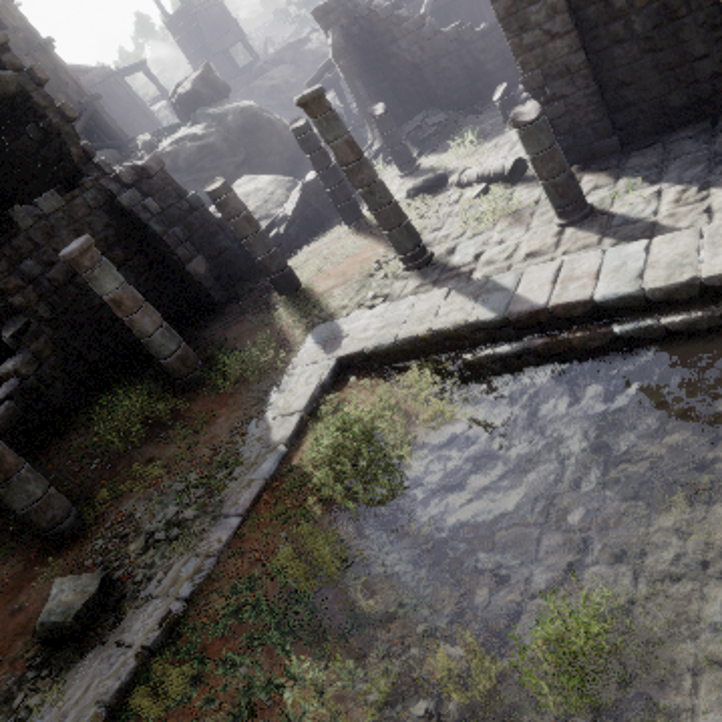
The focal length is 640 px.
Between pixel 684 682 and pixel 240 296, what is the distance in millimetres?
13712

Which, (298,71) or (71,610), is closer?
(71,610)

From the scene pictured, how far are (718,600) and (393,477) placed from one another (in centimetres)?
450

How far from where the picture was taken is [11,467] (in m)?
10.2

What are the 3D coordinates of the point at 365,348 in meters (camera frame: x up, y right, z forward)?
(0.23, 0.13, 10.90)

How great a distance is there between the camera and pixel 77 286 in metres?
14.4

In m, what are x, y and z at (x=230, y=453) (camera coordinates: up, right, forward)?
(-1.46, -2.03, 10.81)

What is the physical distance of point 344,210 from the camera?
1747cm

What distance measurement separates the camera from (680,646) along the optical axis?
16.0ft

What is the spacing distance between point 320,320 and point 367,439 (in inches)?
182

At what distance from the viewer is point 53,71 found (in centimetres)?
3073

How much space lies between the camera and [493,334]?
9512 mm

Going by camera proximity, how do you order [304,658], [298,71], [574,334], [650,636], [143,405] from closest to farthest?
[650,636], [304,658], [574,334], [143,405], [298,71]

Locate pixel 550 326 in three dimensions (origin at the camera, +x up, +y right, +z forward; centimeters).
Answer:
(50, 274, 894)

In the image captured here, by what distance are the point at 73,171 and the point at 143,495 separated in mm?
8268

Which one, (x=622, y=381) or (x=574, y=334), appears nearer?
(x=622, y=381)

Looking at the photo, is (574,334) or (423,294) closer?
(574,334)

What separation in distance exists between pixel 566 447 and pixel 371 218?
37.6 feet

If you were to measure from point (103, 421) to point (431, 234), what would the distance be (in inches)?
304

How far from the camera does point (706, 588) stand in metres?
5.10

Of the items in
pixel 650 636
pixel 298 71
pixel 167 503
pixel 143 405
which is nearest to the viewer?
pixel 650 636

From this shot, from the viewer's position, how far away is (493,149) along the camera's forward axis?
17100mm

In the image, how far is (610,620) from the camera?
17.7 ft
